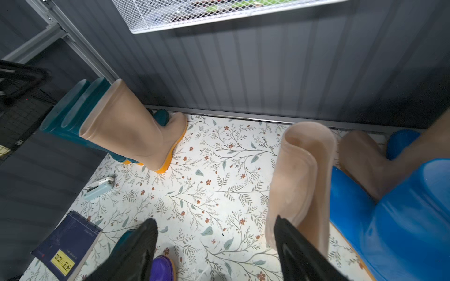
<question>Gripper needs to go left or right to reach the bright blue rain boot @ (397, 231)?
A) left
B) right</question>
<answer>B) right</answer>
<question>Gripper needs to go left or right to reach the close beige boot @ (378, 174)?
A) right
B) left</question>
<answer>A) right</answer>
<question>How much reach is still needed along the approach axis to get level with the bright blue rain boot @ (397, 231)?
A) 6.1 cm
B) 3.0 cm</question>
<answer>A) 6.1 cm</answer>
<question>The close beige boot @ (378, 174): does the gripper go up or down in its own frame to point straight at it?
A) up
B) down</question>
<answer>B) down</answer>
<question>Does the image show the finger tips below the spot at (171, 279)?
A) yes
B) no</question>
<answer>B) no</answer>
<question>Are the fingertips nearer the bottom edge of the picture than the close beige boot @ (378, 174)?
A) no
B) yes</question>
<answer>B) yes</answer>
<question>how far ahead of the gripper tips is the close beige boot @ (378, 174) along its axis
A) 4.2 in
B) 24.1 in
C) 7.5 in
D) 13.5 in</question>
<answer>C) 7.5 in</answer>
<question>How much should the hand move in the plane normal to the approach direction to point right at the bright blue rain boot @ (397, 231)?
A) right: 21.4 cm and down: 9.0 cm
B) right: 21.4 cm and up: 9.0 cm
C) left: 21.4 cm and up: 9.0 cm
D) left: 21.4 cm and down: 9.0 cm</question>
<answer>A) right: 21.4 cm and down: 9.0 cm</answer>
